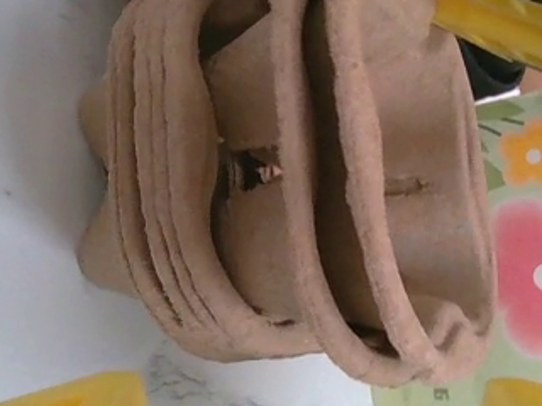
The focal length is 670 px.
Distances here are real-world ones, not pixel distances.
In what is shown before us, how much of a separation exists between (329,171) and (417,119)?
0.069 metres

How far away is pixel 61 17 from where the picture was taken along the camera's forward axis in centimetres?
20.5

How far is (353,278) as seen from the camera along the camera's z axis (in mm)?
126

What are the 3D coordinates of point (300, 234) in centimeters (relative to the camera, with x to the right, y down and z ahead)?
(0.6, 0.6, 12.4)

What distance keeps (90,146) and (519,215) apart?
182mm

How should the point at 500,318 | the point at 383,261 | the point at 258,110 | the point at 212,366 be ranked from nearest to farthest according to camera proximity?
the point at 383,261
the point at 258,110
the point at 212,366
the point at 500,318

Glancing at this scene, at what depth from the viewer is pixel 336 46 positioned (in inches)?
4.79

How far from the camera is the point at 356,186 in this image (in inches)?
4.70

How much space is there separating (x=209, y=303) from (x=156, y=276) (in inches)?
0.58

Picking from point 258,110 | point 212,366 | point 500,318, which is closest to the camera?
point 258,110

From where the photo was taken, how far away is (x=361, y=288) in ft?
0.412

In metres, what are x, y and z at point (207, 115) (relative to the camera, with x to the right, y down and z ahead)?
(-0.014, -0.019, 0.145)

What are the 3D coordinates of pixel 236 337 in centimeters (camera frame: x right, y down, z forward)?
(-0.8, 3.1, 15.3)

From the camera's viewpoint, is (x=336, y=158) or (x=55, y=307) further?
(x=55, y=307)

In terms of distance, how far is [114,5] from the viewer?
0.736 feet

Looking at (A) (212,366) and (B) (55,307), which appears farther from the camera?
(A) (212,366)

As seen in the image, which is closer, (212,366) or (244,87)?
(244,87)

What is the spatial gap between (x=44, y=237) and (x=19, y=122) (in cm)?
3.3

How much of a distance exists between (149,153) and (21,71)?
0.214ft

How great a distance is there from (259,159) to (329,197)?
2.8cm

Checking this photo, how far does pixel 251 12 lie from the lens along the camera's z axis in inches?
6.66

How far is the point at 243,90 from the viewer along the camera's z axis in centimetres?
14.5

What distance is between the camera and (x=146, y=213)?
14.7cm
